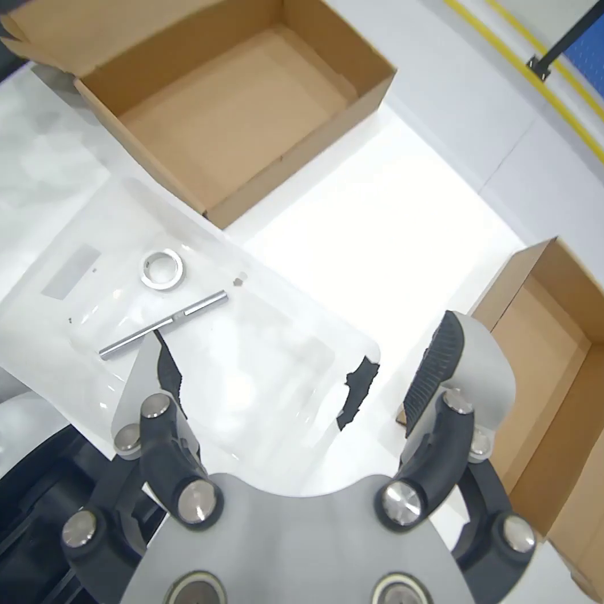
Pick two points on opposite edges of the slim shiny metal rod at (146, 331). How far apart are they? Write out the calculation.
Real span ≈ 15.1 cm
Edge pixels: (99, 354), (226, 294)
Span in pixels = √((226 - 99)² + (354 - 294)²) = 140 px
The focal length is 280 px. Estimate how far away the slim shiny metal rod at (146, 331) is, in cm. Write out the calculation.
Depth = focal length × real span / span in pixels = 280 × 15.1 / 140 = 30.2 cm
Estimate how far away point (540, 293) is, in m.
0.407
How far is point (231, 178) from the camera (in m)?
0.349
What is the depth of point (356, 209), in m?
0.385
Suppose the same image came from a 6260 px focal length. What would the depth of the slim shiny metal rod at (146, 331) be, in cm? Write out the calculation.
Depth = focal length × real span / span in pixels = 6260 × 15.1 / 140 = 675.2 cm
